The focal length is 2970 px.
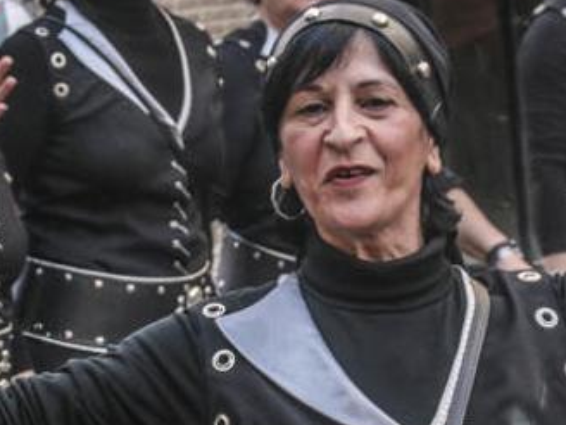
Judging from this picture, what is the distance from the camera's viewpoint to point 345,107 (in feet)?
12.9

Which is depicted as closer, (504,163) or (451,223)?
(451,223)

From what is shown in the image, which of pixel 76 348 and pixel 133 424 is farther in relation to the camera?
pixel 76 348

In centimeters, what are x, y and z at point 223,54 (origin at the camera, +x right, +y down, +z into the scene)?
(-15, -39, 727)

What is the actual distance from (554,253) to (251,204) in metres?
0.80

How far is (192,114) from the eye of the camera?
271 inches

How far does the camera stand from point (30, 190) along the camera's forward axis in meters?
6.74

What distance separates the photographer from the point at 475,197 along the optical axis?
1503cm

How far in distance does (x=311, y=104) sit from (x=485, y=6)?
11.0 metres

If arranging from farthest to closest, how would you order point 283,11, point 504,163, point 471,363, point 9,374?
1. point 504,163
2. point 283,11
3. point 9,374
4. point 471,363

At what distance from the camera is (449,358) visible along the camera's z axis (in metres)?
3.92

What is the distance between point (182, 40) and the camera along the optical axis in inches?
276

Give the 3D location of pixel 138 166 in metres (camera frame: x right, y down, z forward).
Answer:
(-0.33, -0.10, 6.71)

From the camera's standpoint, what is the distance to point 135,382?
400 cm

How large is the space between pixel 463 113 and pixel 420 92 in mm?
11267

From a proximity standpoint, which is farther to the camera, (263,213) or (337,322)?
(263,213)

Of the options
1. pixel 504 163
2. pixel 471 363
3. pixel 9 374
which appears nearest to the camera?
pixel 471 363

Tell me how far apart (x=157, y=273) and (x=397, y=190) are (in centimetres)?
284

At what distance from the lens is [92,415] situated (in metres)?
4.00

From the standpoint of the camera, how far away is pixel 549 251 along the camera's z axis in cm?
747

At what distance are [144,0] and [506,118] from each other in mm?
8322

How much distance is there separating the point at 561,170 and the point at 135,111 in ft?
4.35

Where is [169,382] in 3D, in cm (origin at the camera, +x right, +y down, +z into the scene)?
(-15, 23, 400)
